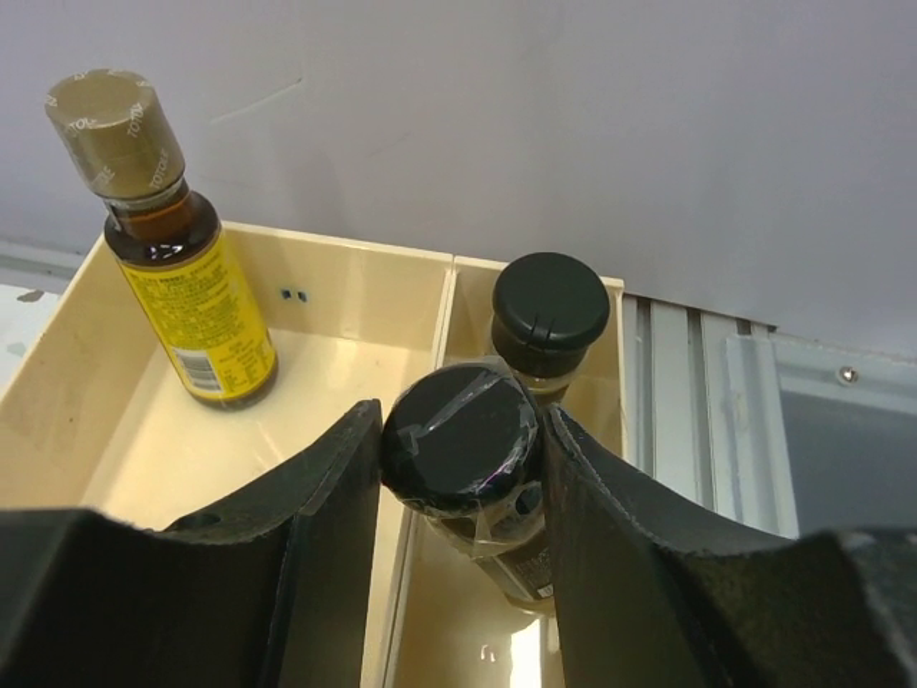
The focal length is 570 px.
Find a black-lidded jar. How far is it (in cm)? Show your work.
Location: (552, 307)
Edge pixels: (493, 292), (586, 349)
Apparent size = √((586 - 493)² + (349 - 292)²) = 109 px
Real size ≈ 3.7 cm
Distance from the camera = focal length · real size / apparent size = 570 · 3.7 / 109 = 19.3 cm
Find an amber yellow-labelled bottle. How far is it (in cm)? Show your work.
Location: (164, 232)
Edge pixels: (119, 260), (215, 212)
Apparent size = √((215 - 119)² + (260 - 212)²) = 107 px
Real size ≈ 3.4 cm
Distance from the camera = focal length · real size / apparent size = 570 · 3.4 / 107 = 18.1 cm
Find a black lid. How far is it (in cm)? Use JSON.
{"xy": [460, 436], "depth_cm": 13.2}
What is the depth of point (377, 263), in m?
0.245
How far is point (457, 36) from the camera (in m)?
0.214
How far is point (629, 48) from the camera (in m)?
0.208
